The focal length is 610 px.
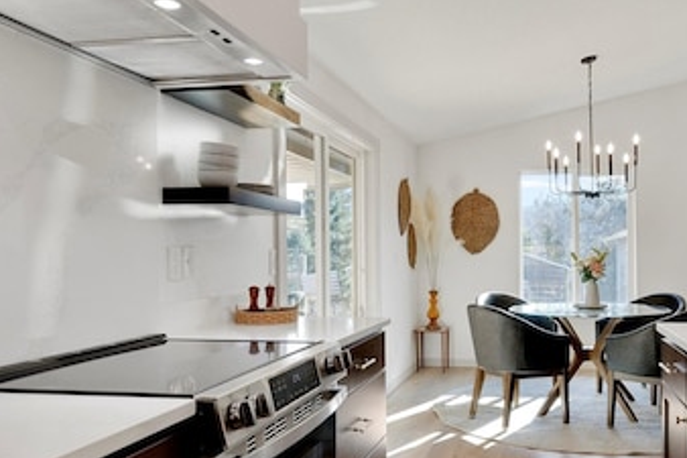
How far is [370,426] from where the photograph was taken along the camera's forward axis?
239 cm

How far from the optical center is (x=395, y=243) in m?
5.44

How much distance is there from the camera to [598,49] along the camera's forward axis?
4.27m

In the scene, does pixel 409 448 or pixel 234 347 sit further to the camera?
pixel 409 448

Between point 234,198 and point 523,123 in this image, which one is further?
point 523,123

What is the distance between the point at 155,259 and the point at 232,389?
3.20 feet

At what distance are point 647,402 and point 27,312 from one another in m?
4.29

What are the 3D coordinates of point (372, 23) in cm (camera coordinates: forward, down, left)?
(318, -104, -17)

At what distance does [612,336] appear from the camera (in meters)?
3.79

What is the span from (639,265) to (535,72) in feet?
7.93

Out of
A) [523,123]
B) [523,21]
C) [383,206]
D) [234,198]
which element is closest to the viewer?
[234,198]

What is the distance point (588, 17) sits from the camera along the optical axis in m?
3.63

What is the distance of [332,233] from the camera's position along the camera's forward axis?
4.35 metres

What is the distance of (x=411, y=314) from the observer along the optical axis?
6.00 metres

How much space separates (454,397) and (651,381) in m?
1.64

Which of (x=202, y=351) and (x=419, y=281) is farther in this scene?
(x=419, y=281)

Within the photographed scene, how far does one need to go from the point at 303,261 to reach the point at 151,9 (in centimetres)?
226

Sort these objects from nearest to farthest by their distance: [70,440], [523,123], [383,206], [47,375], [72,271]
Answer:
[70,440] < [47,375] < [72,271] < [383,206] < [523,123]

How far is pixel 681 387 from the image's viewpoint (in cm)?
185

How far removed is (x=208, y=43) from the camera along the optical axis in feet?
5.72

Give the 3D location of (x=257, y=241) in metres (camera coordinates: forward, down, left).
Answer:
(2.89, 0.06, 0.37)

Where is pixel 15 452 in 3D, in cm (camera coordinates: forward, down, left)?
(92, 31, 45)

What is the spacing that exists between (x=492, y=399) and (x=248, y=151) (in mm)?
2870
